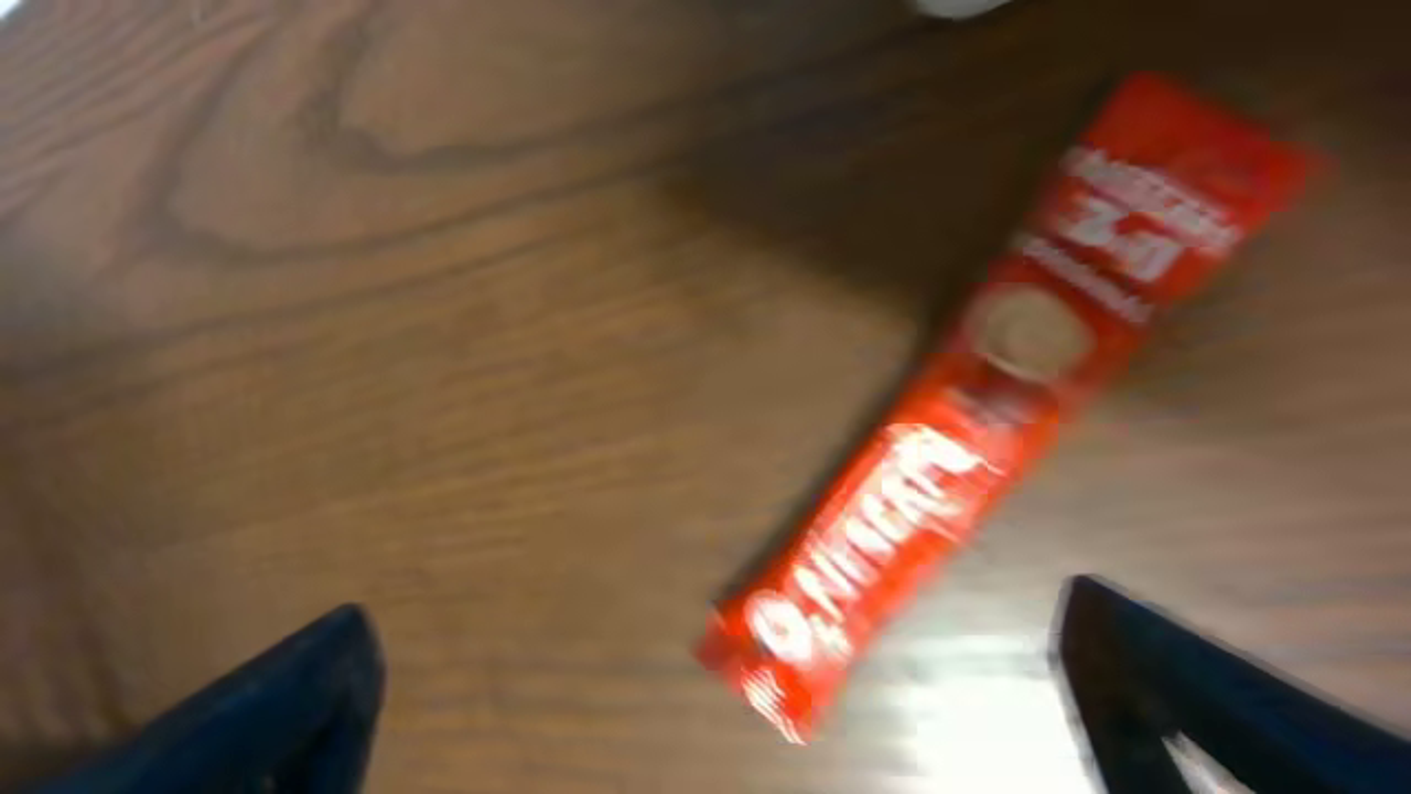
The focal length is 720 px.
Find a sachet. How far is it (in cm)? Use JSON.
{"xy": [995, 420], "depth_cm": 14.9}
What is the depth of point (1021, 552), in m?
0.153
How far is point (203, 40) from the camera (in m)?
0.228
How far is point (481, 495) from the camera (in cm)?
20.4
